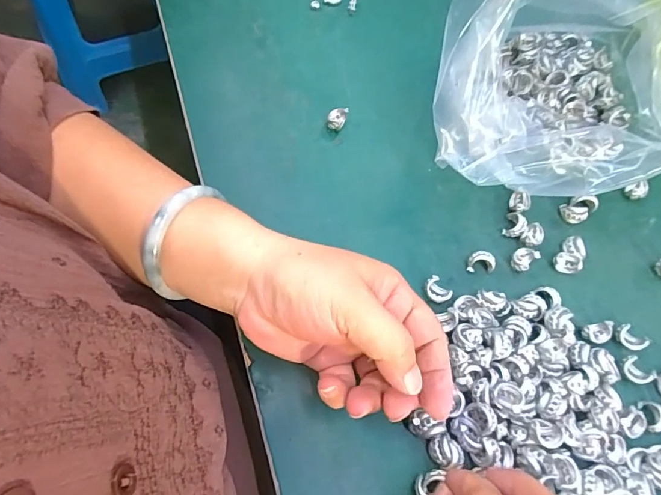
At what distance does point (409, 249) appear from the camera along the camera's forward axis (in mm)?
312

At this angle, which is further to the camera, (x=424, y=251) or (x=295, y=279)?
(x=424, y=251)

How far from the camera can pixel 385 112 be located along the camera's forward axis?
0.361 m

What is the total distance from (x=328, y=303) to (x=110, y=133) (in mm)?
180

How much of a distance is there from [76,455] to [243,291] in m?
0.097

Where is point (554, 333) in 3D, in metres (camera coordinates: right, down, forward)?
(0.142, 0.055, 0.284)

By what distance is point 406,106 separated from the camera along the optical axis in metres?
0.368

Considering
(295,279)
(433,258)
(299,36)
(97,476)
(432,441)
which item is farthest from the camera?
(299,36)

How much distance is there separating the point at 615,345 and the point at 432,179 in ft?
0.545

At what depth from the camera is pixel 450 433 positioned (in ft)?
0.853

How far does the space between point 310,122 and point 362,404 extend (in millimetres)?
222

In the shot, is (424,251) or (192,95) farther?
(192,95)

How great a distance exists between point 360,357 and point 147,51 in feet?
3.588

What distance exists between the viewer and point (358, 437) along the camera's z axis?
0.262 meters

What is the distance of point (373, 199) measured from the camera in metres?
0.322

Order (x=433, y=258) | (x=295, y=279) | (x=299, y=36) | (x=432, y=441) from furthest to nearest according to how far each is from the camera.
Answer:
1. (x=299, y=36)
2. (x=433, y=258)
3. (x=432, y=441)
4. (x=295, y=279)

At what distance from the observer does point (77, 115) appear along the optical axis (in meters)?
0.256

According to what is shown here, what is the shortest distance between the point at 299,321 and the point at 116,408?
0.083 metres

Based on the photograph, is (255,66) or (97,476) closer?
(97,476)

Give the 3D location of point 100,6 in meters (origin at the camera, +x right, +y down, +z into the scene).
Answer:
(-0.680, -0.710, 1.241)

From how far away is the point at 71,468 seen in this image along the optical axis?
14.4 cm

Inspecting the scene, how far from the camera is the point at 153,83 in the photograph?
1122 mm

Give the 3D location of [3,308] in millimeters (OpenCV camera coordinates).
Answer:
(-114, 21, 145)
